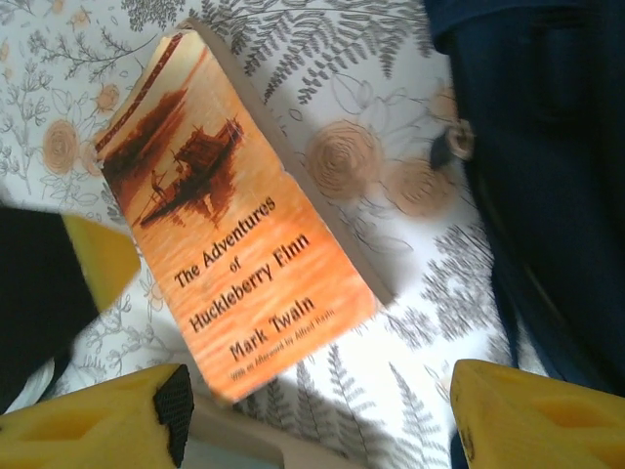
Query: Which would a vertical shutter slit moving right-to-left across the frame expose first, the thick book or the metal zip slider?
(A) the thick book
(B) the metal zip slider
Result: B
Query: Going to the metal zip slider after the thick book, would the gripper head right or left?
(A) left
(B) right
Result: B
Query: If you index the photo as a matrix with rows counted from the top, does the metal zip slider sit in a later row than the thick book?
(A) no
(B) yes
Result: A
